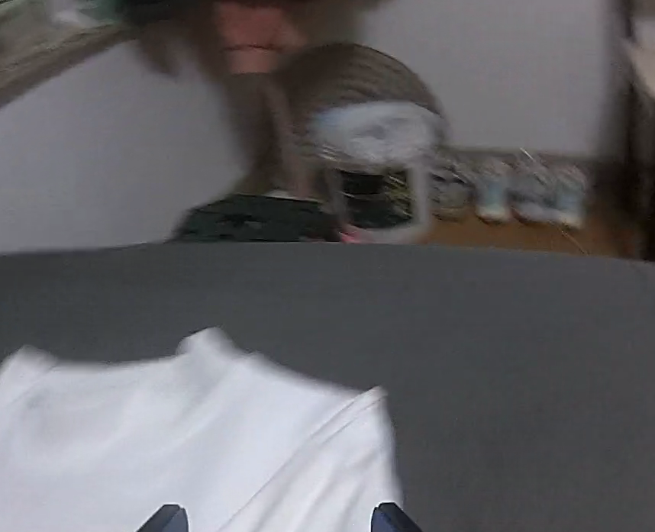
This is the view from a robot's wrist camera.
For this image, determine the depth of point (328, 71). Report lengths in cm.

167.4 cm

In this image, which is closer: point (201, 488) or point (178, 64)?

point (201, 488)

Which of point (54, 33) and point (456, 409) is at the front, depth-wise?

point (456, 409)

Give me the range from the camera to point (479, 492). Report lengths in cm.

20.9 cm

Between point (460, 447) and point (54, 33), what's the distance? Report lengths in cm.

124.3 cm

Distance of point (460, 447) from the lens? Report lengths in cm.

22.9 cm

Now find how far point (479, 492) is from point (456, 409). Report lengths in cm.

4.5 cm

